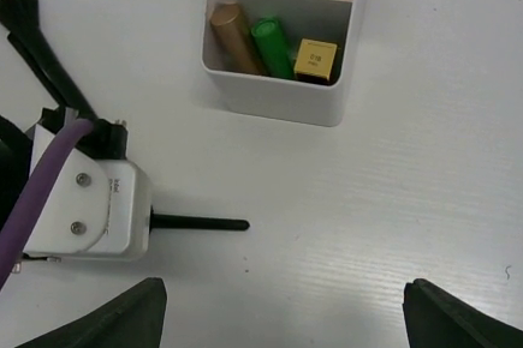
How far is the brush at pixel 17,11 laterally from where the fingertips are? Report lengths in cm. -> left 23.1 centimetres
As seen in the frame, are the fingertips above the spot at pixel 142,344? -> yes
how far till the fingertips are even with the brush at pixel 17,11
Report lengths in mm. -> 321 millimetres
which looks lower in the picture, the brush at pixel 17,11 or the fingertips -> the fingertips
